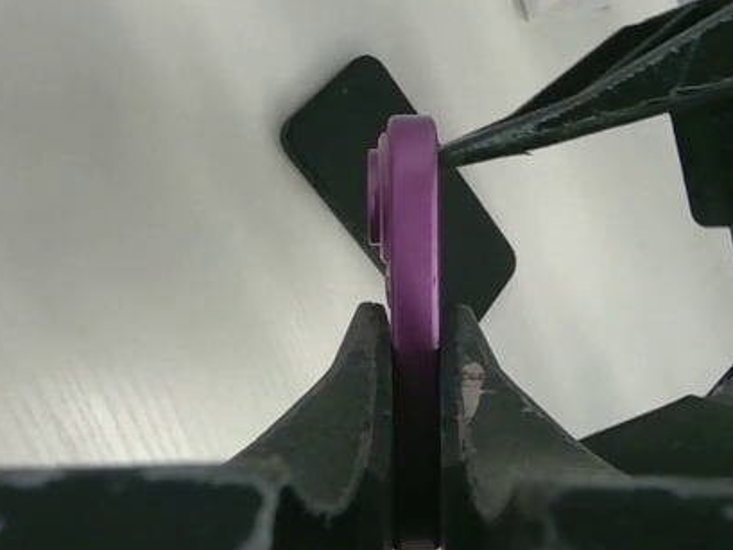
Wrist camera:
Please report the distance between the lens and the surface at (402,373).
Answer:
Estimated at 4.3 inches.
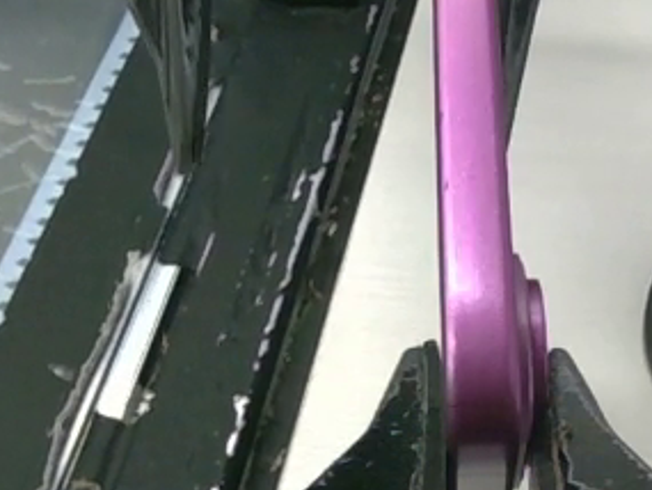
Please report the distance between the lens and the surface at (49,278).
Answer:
Estimated at 17.4 inches.
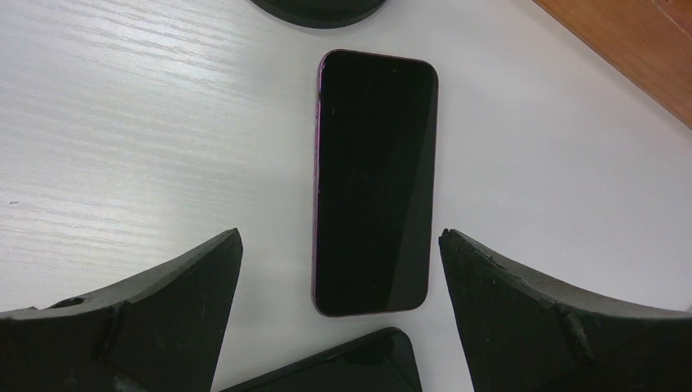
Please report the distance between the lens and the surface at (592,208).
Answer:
Estimated at 10.2 inches.
